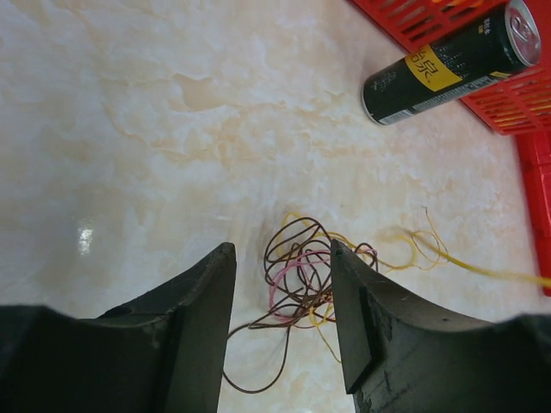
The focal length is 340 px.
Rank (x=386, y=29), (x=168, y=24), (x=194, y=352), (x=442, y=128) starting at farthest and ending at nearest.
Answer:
1. (x=442, y=128)
2. (x=386, y=29)
3. (x=168, y=24)
4. (x=194, y=352)

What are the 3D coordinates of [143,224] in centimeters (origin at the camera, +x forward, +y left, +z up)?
(23.1, 9.4, -1.2)

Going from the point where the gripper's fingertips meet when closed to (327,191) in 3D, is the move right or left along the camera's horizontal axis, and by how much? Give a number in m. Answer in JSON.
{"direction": "right", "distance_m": 0.045}

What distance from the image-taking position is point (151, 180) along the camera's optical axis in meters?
0.236

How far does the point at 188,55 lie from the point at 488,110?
0.425 meters

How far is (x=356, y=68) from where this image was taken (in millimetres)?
365

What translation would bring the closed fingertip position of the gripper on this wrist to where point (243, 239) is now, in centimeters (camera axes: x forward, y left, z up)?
(12.2, 3.1, -0.7)

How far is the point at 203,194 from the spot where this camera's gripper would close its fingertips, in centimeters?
12.6

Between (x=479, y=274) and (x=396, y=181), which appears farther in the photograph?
(x=479, y=274)

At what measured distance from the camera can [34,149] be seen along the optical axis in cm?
20.0

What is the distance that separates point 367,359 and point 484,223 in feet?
1.618

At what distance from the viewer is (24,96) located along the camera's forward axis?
20.0 centimetres

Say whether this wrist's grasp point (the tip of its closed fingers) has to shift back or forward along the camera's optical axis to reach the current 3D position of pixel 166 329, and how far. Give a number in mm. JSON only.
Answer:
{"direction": "back", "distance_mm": 86}

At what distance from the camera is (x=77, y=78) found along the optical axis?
21.6 cm

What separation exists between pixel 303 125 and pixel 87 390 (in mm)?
295

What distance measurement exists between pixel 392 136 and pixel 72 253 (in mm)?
335

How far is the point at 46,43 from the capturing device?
20.8 centimetres

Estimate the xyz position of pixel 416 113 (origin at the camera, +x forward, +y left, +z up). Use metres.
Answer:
(0.336, -0.137, 0.094)

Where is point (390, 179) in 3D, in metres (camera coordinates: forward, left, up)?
(0.380, -0.125, 0.031)

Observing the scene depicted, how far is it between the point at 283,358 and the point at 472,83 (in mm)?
280

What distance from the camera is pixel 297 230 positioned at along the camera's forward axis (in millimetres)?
302

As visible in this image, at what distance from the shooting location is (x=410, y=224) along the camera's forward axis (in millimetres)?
393

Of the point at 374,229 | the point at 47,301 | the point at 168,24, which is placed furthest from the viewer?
the point at 374,229

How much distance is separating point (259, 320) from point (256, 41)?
0.240 m

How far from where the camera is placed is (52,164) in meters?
0.204

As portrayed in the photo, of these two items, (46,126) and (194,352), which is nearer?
(194,352)

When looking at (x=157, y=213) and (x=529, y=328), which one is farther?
(x=157, y=213)
